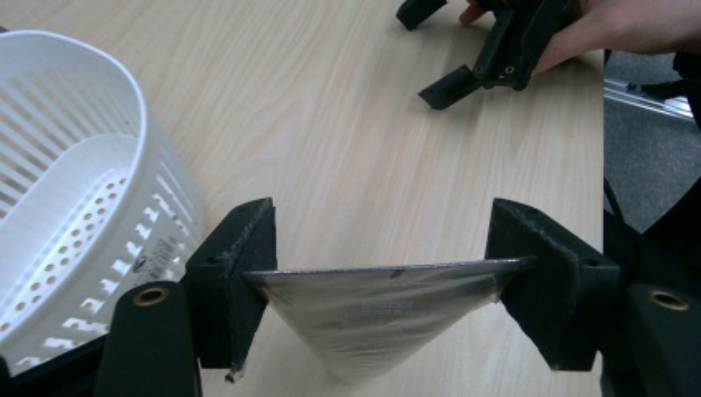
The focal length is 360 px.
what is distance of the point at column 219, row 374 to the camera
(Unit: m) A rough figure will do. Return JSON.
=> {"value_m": 0.19}
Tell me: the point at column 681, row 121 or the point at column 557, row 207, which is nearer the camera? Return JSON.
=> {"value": "point at column 557, row 207"}
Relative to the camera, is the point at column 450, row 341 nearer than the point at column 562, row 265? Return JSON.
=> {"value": false}
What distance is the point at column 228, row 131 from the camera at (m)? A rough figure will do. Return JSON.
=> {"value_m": 0.27}
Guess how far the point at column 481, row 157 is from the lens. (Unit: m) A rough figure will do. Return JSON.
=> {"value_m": 0.27}
